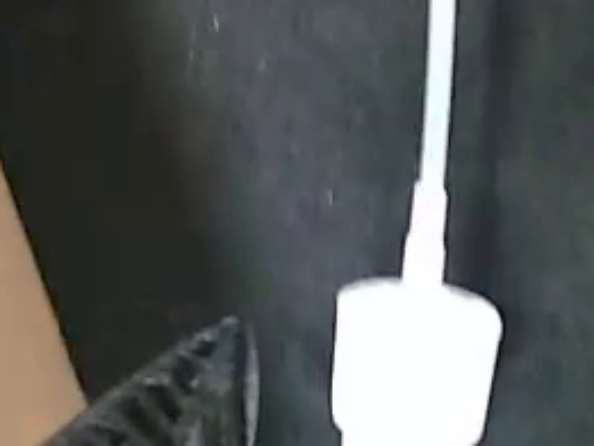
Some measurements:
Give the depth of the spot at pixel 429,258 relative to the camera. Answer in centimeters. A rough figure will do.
~16 centimeters

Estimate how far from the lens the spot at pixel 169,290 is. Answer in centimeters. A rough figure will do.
~17 centimeters

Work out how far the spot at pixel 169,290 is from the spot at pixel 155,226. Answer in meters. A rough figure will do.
~0.01 meters

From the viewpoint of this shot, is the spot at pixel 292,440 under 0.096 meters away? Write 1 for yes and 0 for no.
0

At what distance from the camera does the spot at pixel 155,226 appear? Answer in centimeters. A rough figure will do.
~17 centimeters

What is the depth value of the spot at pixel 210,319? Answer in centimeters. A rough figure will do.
~17 centimeters

